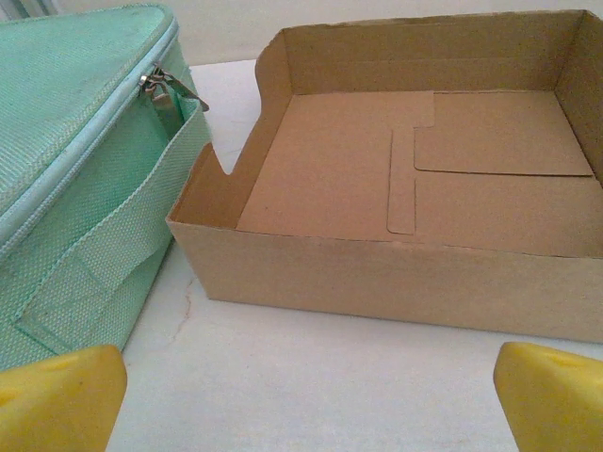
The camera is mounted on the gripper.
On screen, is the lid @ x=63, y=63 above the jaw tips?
yes

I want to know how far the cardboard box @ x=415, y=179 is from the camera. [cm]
22.8 cm

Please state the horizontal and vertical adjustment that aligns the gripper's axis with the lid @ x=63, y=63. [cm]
left by 13.6 cm, up by 6.5 cm

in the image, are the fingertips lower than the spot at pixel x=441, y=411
no

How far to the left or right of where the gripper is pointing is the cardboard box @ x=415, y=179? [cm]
right by 6.8 cm

